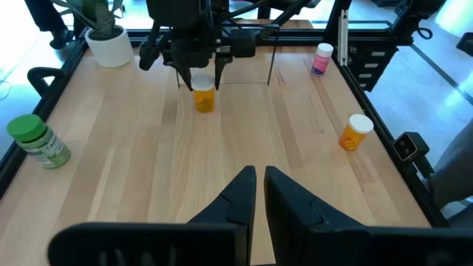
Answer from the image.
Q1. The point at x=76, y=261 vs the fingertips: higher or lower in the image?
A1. The point at x=76, y=261 is lower in the image.

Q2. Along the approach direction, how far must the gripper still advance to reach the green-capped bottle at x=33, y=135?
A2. About 25.5 centimeters.

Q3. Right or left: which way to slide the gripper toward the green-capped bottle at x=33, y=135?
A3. I'd say left.

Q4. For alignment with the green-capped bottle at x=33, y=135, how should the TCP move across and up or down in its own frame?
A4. It's 33.7 centimeters to the left and 7.3 centimeters down in the gripper's frame.

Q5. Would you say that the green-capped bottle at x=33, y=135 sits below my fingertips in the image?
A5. No.

